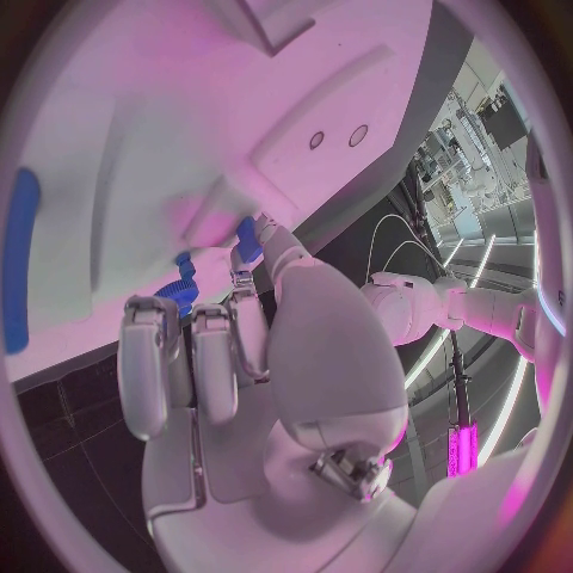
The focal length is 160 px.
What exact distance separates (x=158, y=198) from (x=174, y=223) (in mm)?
24

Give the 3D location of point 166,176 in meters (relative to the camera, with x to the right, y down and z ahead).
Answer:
(-0.055, -0.043, 0.060)

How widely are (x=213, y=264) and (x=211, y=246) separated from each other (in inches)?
1.90

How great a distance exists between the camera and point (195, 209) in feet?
0.30

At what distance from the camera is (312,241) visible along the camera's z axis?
0.39m

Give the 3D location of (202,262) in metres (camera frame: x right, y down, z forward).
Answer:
(-0.080, -0.020, 0.153)

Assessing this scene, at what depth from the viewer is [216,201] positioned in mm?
95

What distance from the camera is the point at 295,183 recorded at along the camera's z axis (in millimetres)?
127

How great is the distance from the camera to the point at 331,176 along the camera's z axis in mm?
154

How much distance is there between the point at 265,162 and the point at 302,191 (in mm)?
66

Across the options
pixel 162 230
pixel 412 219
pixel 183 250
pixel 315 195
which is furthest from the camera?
pixel 412 219

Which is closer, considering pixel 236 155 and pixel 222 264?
pixel 236 155

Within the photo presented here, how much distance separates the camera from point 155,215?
7.2 centimetres

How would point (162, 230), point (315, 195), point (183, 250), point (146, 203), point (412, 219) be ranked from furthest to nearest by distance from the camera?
point (412, 219) → point (315, 195) → point (183, 250) → point (162, 230) → point (146, 203)

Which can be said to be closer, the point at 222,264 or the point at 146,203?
the point at 146,203

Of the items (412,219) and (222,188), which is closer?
(222,188)

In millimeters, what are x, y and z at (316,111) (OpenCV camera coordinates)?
(21, -82, 72)

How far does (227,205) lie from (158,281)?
8.6cm

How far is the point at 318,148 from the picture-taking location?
10.3cm

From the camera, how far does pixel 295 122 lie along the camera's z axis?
0.07 meters

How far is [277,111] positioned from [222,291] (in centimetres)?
24.8

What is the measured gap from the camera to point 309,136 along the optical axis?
0.288 feet
